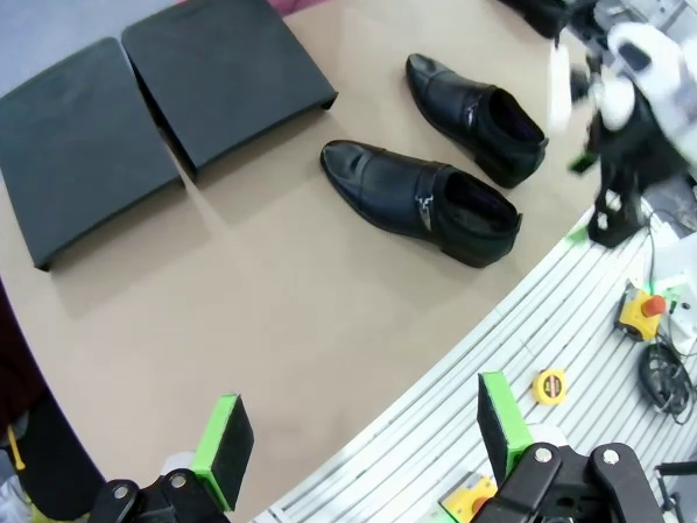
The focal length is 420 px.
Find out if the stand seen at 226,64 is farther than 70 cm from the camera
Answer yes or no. no
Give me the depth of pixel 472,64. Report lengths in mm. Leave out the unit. 694
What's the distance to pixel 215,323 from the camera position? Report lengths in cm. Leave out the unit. 48.1
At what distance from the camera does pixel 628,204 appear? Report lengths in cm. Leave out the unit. 30.4
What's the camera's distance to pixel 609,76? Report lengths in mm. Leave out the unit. 776
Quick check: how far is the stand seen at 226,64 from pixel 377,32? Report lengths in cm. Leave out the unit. 31.4
